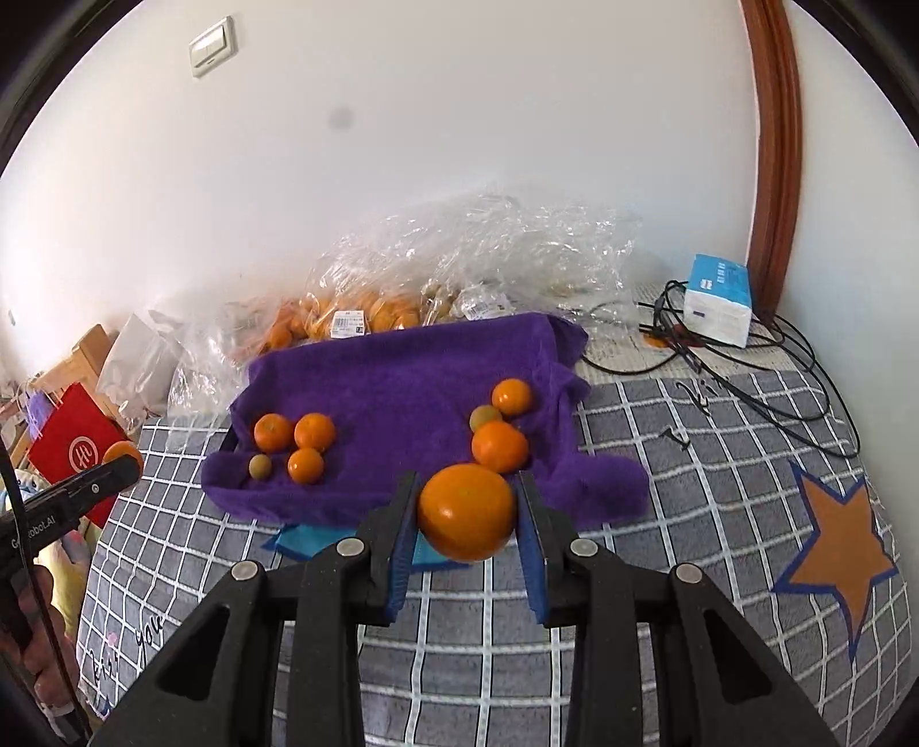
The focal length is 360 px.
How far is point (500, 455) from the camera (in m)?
0.247
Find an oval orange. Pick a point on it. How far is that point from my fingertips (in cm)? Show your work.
Where the fingertips would meet: pixel (469, 490), depth ≈ 12.9 cm
Oval orange: pixel (467, 507), depth ≈ 9.8 cm
Forward = object depth - fingertip depth = 9.8 - 12.9 = -3.1 cm
Right of the fingertips ≈ -0.1 cm
Down from the fingertips ≈ -0.4 cm
Straight-line distance = sqrt(forward^2 + right^2 + down^2) = sqrt((-3.1)^2 + (-0.1)^2 + (-0.4)^2) = 3.1 cm
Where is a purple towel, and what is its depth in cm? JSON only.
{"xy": [400, 395], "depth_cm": 35.0}
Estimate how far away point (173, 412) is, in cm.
37.1
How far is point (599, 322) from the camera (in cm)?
38.3
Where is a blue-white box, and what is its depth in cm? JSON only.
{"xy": [719, 307], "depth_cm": 32.2}
